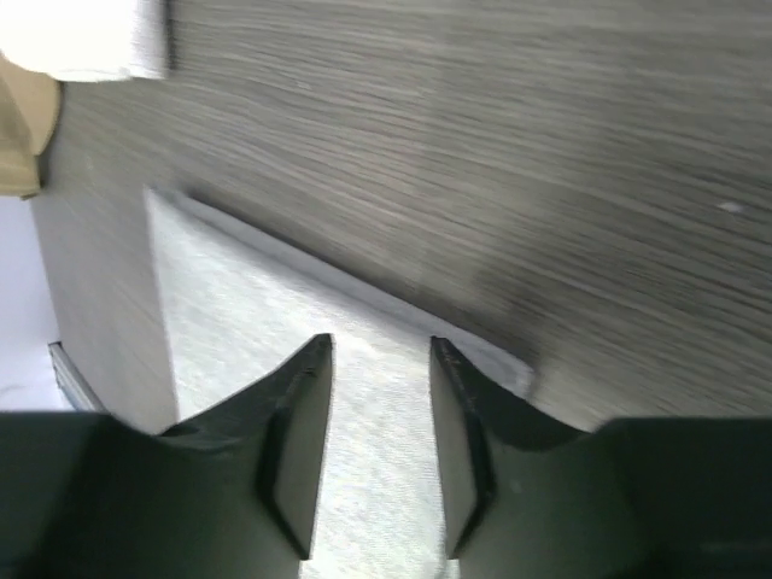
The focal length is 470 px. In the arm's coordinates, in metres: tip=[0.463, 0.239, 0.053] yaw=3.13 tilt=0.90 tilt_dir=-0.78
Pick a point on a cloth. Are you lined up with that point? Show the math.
Cloth: at (76, 41)
Spot straight below the gripper: (445, 316)
Error right in the image ≈ -0.240 m
Error up in the image ≈ 0.117 m
Image right, in the arm's axes = (cos(yaw), sin(yaw)) = (cos(3.13), sin(3.13)) = (-1.000, 0.012)
Image up, in the arm's axes = (-sin(yaw), cos(yaw)) = (-0.012, -1.000)
Move = error right × image right + error up × image up = -0.240 × (-1.000, 0.012) + 0.117 × (-0.012, -1.000) = (0.239, -0.120) m
Target = tip + move = (0.463, 0.239) + (0.239, -0.120) = (0.702, 0.119) m
Length of the move = √(0.239² + (-0.120)²) = 0.267 m
Lined up (within 0.02 m)? 0.267 ≥ 0.02, so no
